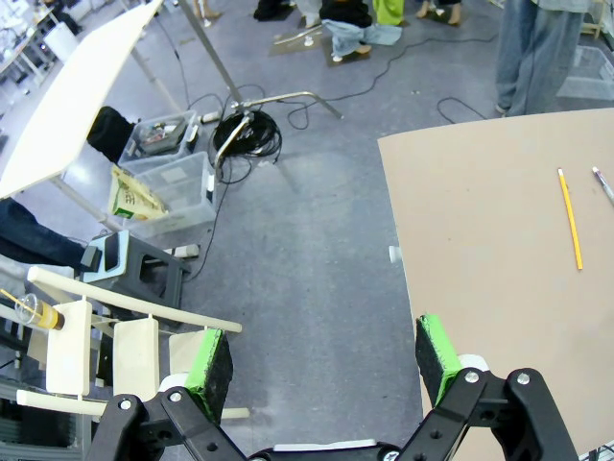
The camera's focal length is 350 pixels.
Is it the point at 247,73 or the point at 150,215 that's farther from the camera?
point at 247,73

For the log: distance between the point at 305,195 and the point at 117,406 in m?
1.62

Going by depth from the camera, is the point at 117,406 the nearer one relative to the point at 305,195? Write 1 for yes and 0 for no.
1

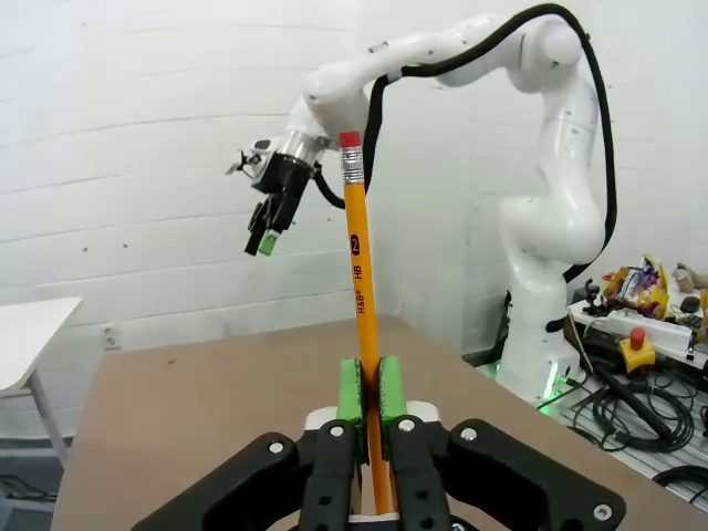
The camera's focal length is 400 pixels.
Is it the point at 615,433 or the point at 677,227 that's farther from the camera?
point at 677,227

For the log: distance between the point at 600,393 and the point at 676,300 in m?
0.60

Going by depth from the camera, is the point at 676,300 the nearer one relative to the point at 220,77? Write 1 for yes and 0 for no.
1

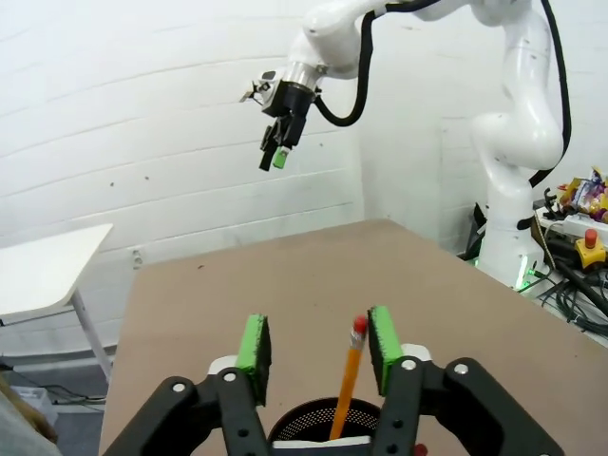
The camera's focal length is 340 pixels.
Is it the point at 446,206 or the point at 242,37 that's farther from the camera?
point at 446,206

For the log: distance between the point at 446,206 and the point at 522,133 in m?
1.60

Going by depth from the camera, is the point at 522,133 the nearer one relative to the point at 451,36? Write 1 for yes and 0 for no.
1

